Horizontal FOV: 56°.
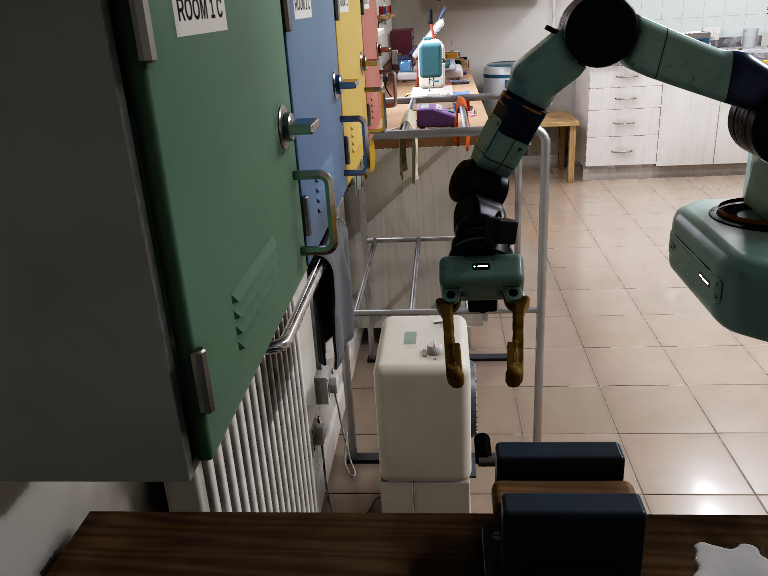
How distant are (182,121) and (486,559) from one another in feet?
1.48

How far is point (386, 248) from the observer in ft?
9.03

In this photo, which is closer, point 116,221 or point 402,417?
point 116,221

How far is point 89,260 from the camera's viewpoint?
1.067 feet

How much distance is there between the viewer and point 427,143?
2.59 metres

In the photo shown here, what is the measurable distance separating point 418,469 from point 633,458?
0.82 meters

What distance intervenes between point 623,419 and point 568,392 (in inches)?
9.11

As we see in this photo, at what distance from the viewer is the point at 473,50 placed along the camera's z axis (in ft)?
17.98

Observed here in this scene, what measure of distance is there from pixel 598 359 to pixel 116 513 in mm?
2304

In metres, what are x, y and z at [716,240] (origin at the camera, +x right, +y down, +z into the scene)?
(0.344, -0.049, 0.739)

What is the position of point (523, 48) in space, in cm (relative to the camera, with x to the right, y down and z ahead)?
(106.3, -182.5, 545.0)

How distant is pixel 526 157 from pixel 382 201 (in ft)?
11.00

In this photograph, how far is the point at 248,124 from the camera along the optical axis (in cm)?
45.2

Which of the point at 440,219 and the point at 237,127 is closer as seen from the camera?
the point at 237,127

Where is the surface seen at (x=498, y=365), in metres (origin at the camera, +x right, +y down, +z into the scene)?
(0.439, 0.297, 2.744)

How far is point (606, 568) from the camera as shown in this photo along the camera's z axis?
0.51 meters

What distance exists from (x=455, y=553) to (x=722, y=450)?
5.998 feet

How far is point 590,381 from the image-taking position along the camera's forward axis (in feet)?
8.51

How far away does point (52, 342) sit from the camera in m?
0.34

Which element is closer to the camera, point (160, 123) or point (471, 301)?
point (160, 123)

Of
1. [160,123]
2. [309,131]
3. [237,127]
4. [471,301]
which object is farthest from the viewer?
[471,301]

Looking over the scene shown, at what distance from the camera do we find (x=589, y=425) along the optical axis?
7.657ft

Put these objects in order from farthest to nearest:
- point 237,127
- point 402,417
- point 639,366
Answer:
1. point 639,366
2. point 402,417
3. point 237,127
